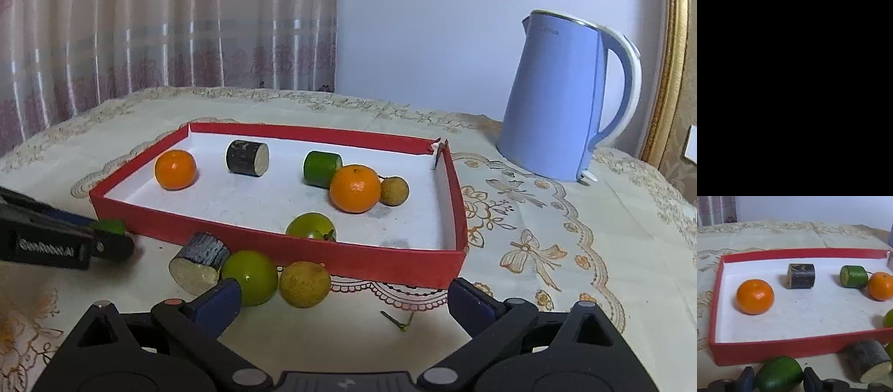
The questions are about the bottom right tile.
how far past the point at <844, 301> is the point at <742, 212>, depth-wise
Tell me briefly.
Around 95.5 centimetres deeper.

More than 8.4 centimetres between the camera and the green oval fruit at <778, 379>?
yes

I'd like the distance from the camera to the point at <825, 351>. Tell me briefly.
Maybe 19.1 centimetres.

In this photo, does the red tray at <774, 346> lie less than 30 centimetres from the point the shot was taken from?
yes

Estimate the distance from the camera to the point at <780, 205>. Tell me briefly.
115.3 centimetres.

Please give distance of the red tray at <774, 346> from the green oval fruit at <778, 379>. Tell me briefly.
Around 4.2 centimetres, point to point.

